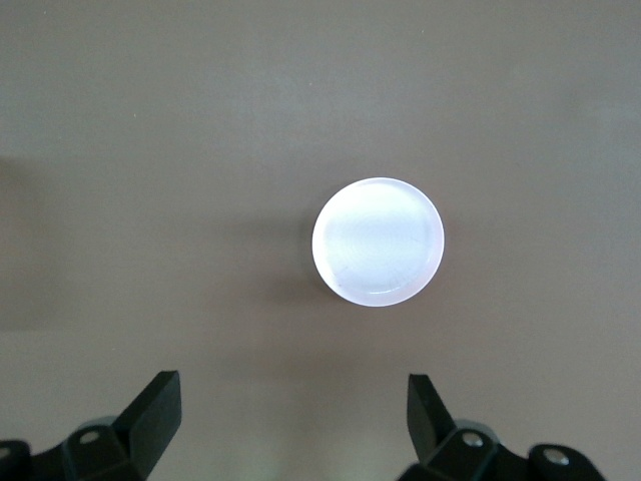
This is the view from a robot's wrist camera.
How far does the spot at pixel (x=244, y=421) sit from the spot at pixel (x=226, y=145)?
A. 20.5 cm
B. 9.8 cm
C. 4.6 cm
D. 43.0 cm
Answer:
D. 43.0 cm
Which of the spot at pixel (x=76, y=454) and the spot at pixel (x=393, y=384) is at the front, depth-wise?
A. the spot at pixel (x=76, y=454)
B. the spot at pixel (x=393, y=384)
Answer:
A. the spot at pixel (x=76, y=454)
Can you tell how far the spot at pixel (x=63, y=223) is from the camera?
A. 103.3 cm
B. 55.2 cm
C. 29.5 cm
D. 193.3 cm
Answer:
B. 55.2 cm
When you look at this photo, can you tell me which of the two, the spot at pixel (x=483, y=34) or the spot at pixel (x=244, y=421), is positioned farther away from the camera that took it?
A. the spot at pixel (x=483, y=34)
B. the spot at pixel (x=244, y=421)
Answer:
B. the spot at pixel (x=244, y=421)
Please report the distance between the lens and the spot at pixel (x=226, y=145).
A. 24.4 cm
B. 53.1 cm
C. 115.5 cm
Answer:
B. 53.1 cm
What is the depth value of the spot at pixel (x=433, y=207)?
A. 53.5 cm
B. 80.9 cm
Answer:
A. 53.5 cm
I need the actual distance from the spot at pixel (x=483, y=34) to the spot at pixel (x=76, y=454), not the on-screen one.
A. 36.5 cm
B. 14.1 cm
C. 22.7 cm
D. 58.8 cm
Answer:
D. 58.8 cm
